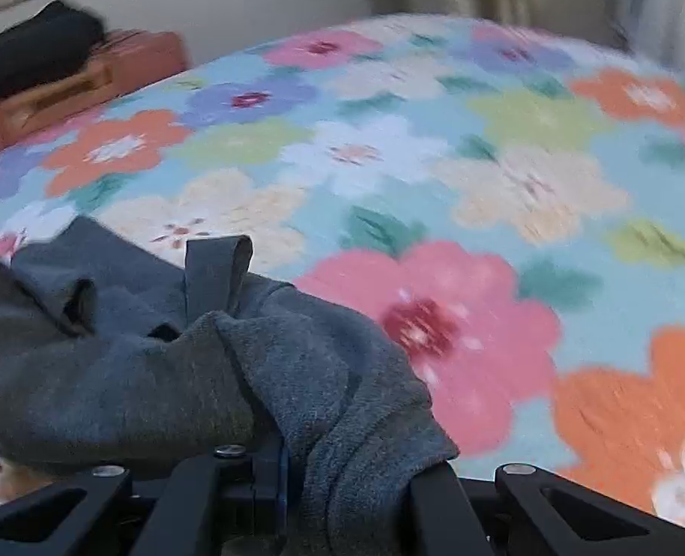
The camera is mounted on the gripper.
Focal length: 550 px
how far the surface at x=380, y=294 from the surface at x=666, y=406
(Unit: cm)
16.8cm
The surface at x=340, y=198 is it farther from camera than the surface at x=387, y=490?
Yes
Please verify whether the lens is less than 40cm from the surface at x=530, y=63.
No
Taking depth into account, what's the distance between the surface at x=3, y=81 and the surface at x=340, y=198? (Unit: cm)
53.0cm
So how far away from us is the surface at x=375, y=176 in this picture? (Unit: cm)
43.6cm
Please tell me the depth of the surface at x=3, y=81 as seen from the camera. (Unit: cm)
61.1cm
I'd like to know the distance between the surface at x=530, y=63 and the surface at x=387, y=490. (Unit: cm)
67.6cm
